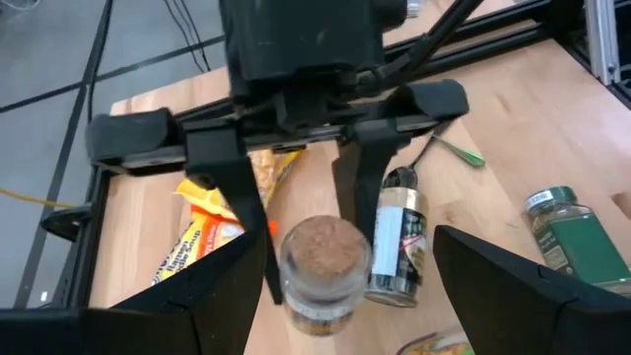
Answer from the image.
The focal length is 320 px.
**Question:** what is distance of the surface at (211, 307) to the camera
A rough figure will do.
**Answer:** About 7 centimetres.

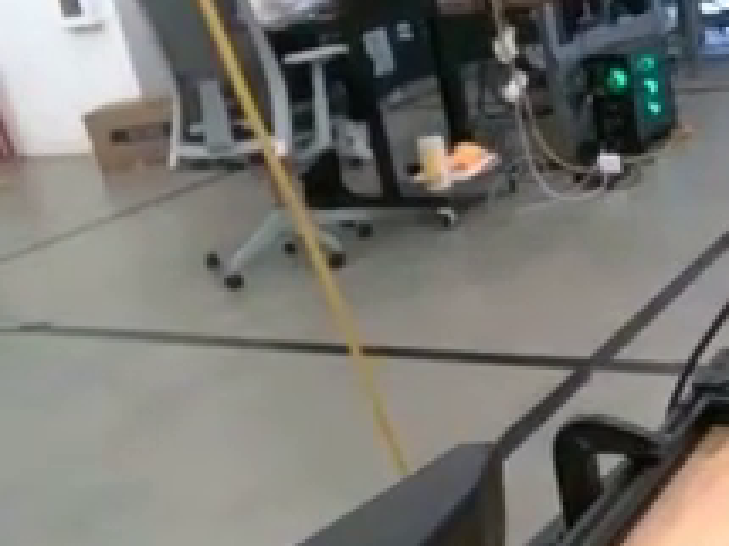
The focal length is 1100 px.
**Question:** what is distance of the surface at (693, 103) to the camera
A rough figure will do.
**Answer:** About 540 centimetres.

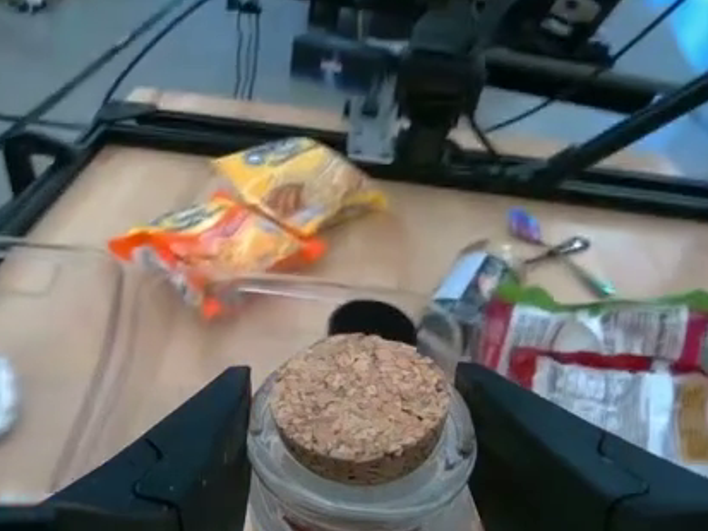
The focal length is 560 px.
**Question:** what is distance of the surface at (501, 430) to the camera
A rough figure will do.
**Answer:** About 9 centimetres.

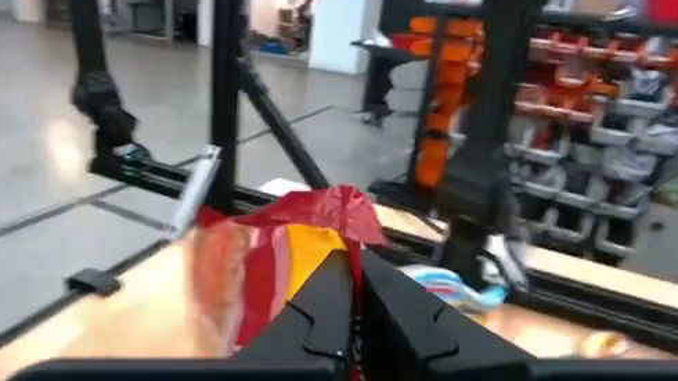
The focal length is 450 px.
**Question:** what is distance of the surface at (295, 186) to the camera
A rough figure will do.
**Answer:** About 82 centimetres.

